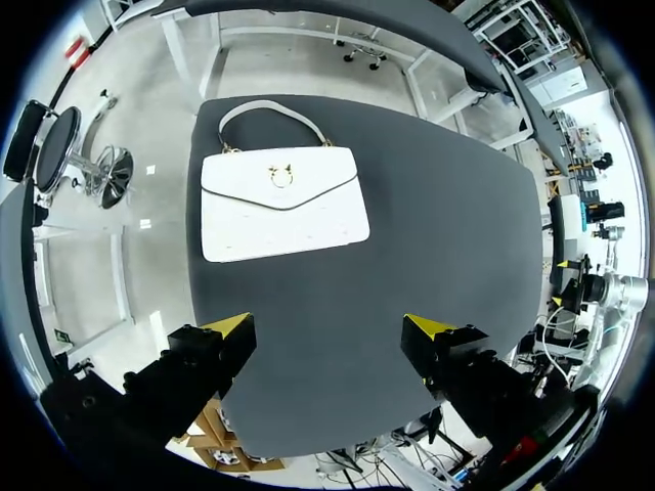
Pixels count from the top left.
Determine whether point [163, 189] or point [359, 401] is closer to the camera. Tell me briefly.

Should be point [359, 401].

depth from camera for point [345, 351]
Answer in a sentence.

The depth is 319 mm.

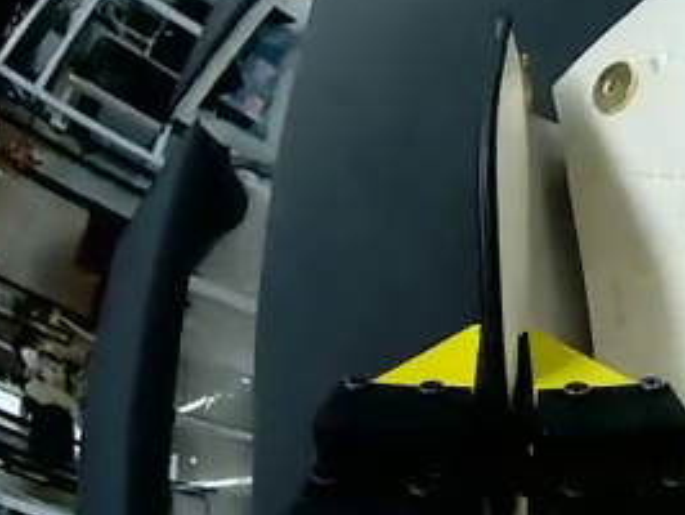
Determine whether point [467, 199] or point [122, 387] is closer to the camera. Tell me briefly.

Should be point [467, 199].

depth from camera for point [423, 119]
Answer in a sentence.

The depth is 351 mm.

